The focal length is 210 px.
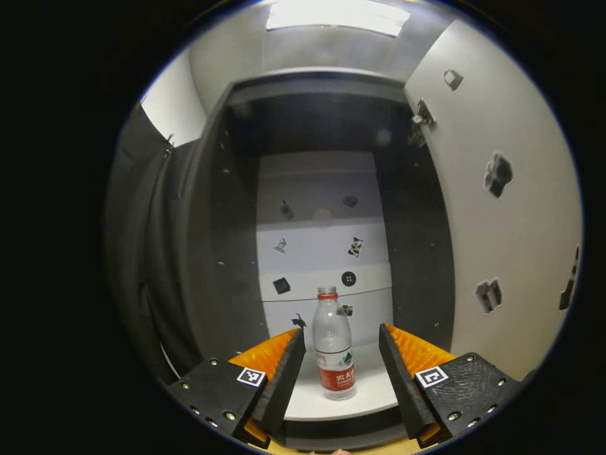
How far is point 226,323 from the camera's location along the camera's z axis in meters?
0.26

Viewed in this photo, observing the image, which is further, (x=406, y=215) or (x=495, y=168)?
(x=406, y=215)

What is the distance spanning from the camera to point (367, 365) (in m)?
0.32

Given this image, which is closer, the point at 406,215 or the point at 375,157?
the point at 406,215

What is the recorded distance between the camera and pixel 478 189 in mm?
166

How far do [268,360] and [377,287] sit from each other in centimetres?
44.5

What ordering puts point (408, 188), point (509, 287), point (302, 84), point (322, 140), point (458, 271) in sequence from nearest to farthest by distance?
point (509, 287), point (458, 271), point (302, 84), point (408, 188), point (322, 140)

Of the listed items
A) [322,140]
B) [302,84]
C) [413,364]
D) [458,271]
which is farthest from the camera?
[322,140]

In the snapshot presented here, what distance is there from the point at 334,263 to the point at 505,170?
43.4cm

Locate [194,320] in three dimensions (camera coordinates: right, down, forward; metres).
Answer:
(-0.136, 0.121, 0.191)

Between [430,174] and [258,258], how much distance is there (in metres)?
0.43

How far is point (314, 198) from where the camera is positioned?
1.739 ft

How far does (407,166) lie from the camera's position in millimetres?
348

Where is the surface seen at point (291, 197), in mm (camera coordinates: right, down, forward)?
(-33, -90, 529)

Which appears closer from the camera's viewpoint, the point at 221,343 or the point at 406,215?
the point at 221,343

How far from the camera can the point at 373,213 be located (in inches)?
20.59

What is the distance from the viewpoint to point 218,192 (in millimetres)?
303

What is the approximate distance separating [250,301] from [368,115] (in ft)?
1.65

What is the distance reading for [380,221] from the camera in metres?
0.52

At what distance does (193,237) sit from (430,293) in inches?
14.96

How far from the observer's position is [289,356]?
0.10 m

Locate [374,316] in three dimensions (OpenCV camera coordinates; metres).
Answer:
(0.179, 0.269, 0.460)

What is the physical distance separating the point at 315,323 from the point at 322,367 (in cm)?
8.9
